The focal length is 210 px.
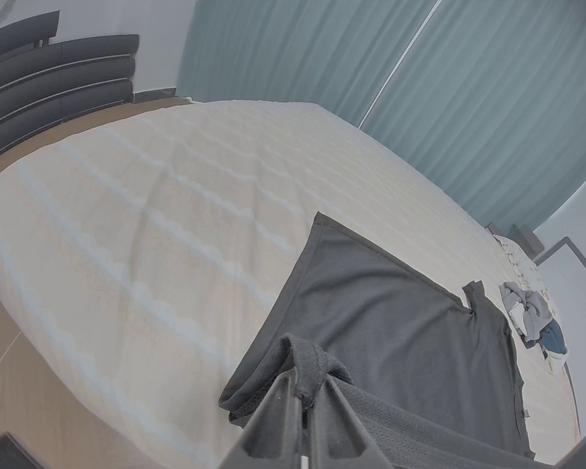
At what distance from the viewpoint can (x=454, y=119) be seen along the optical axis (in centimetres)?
114.3

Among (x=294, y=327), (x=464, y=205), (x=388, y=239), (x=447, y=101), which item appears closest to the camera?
(x=294, y=327)

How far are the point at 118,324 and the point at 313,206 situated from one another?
309 mm

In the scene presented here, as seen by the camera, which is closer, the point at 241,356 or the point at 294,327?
the point at 241,356

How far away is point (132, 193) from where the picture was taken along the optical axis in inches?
9.02

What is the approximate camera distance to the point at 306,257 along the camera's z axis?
0.857ft

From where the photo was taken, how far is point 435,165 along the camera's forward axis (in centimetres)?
134.5

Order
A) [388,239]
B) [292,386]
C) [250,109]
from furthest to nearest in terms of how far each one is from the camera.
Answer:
[250,109]
[388,239]
[292,386]

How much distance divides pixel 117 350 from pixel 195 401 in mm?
72

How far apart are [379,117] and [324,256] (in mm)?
1461

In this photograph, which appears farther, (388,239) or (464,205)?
(464,205)

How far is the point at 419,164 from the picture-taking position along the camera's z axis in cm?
138.6

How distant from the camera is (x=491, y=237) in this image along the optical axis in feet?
3.500

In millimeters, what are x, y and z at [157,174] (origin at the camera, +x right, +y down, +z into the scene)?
(-186, -87, 267)

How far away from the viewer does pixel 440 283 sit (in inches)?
14.21

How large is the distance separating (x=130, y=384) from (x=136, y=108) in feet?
7.193

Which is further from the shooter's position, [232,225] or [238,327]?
[232,225]

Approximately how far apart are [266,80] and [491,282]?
1.863 m

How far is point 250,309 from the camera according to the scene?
19.0 cm

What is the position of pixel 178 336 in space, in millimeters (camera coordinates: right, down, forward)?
(-94, 79, 147)

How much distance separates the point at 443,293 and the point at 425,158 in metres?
1.377

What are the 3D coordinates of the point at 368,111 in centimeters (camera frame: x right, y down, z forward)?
(50.9, -86.5, 134.6)

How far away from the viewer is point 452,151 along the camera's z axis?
124.9 centimetres
